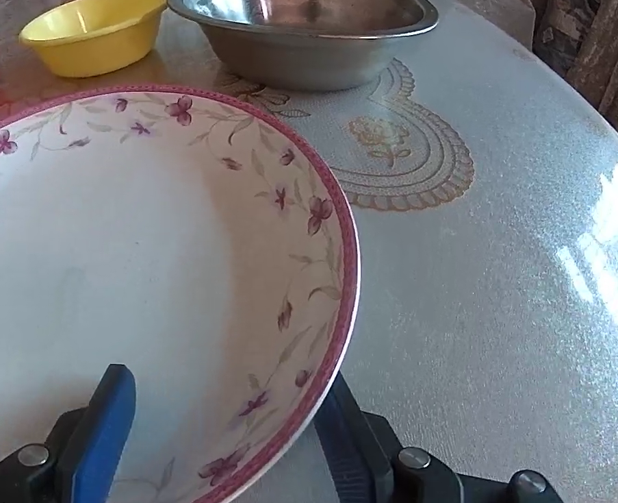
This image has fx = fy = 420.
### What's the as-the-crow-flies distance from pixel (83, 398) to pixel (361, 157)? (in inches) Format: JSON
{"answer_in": 6.5}

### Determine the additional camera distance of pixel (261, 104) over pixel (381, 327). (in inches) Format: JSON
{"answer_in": 3.4}

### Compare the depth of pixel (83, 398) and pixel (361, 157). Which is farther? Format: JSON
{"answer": "pixel (361, 157)"}

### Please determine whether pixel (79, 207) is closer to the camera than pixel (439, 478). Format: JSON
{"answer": false}

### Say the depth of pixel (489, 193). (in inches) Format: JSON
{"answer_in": 8.0}

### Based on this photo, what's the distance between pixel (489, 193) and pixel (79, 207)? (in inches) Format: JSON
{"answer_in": 7.7}

